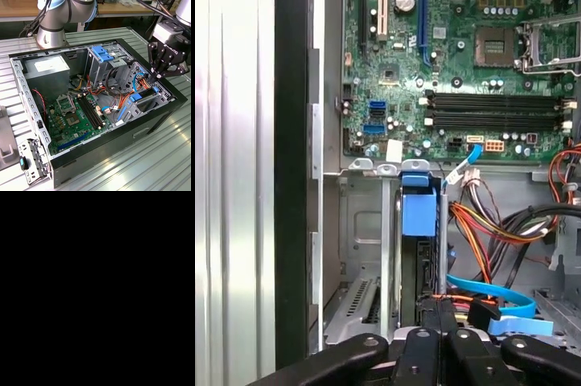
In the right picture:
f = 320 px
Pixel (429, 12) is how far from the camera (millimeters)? 329 mm
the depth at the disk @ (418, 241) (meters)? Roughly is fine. 0.20 m
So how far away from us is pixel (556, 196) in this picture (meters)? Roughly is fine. 0.31 m
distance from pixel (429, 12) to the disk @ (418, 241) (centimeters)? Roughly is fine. 25 cm
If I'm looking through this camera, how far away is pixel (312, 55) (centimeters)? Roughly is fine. 19 cm
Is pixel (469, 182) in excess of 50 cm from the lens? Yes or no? no
